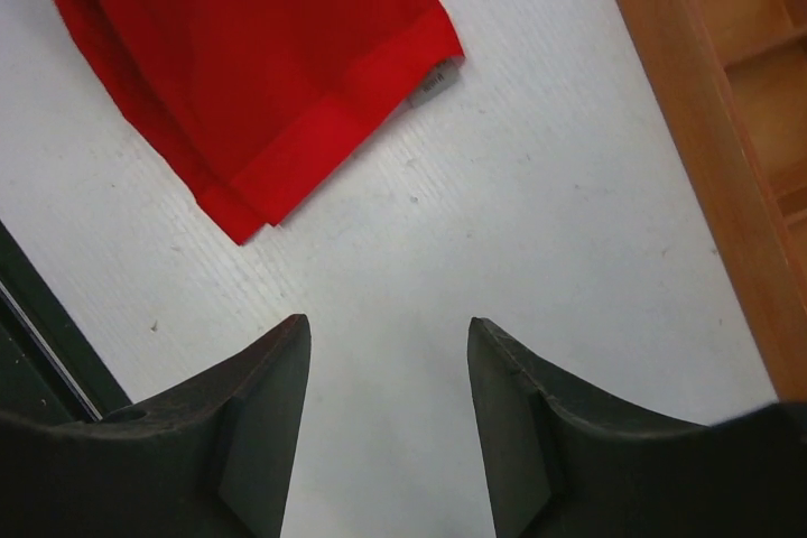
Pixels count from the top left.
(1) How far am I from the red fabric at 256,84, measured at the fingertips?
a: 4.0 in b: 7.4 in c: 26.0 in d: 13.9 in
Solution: b
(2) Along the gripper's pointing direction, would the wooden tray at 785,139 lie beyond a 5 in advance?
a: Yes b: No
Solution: a
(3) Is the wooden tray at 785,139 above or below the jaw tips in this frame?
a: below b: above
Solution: b
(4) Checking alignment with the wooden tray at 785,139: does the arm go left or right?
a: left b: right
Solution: b
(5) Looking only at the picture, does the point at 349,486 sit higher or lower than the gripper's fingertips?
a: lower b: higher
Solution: a
